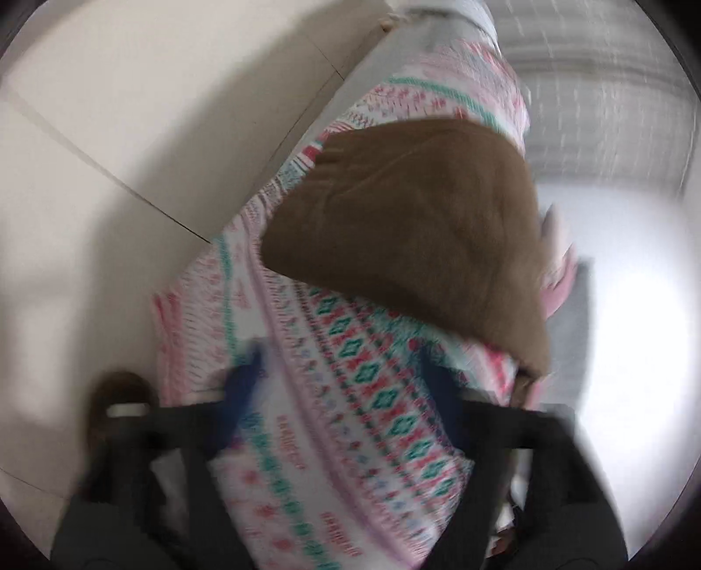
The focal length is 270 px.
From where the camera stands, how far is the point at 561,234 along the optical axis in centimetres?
130.1

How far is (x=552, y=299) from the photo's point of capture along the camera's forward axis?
4.603 feet

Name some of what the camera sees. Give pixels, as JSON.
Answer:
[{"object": "patterned blanket", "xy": [351, 395]}]

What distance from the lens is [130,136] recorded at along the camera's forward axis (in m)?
0.233

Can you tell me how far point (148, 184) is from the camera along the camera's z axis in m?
0.274
